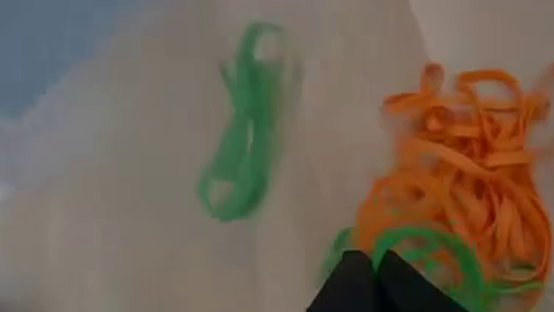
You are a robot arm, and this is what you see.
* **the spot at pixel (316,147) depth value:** 29.6 centimeters
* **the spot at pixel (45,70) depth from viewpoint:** 37.7 centimeters
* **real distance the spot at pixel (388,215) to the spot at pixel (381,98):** 8.3 centimeters
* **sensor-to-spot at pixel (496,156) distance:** 23.7 centimeters
